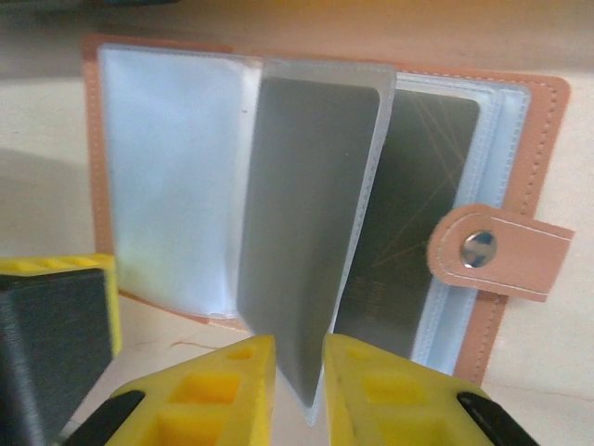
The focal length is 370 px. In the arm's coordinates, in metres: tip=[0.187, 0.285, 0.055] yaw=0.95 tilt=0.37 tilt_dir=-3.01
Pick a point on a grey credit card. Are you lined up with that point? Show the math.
Grey credit card: pixel (432, 125)
Going straight down, the gripper lands at: (316, 321)
Gap right in the image: about 0.031 m
Gap up in the image: about 0.058 m
Image right, in the arm's axes = (cos(yaw), sin(yaw)) = (cos(0.95), sin(0.95)) = (0.582, 0.813)
Image up, in the arm's axes = (-sin(yaw), cos(yaw)) = (-0.813, 0.582)
Move = gap right * image right + gap up * image up = 0.031 * (0.582, 0.813) + 0.058 * (-0.813, 0.582) = (-0.029, 0.059) m
Goal = tip + move = (0.187, 0.285) + (-0.029, 0.059) = (0.158, 0.344) m
Distance to move = sqrt((-0.029)^2 + 0.059^2) = 0.066 m
Lined up (within 0.02 m)? 0.066 >= 0.02, so no
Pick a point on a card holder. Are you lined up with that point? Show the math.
Card holder: pixel (236, 162)
Going straight down, the gripper lands at: (316, 321)
Gap right in the image: about -0.032 m
Gap up in the image: about 0.048 m
Image right, in the arm's axes = (cos(yaw), sin(yaw)) = (cos(0.95), sin(0.95)) = (0.582, 0.813)
Image up, in the arm's axes = (-sin(yaw), cos(yaw)) = (-0.813, 0.582)
Move = gap right * image right + gap up * image up = -0.032 * (0.582, 0.813) + 0.048 * (-0.813, 0.582) = (-0.058, 0.002) m
Goal = tip + move = (0.187, 0.285) + (-0.058, 0.002) = (0.129, 0.287) m
Distance to move = sqrt((-0.058)^2 + 0.002^2) = 0.058 m
Lined up (within 0.02 m)? 0.058 >= 0.02, so no
